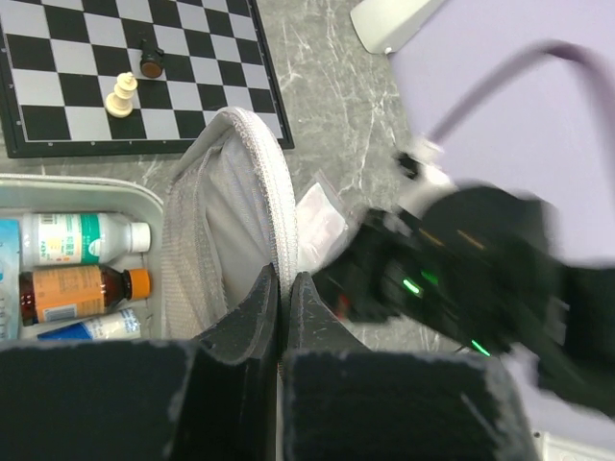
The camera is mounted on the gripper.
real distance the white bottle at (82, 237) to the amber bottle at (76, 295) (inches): 2
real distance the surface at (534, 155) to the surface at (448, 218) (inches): 20
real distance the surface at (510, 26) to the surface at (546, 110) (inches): 6
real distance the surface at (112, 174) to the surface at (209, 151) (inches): 11
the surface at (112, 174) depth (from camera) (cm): 39
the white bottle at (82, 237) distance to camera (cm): 32
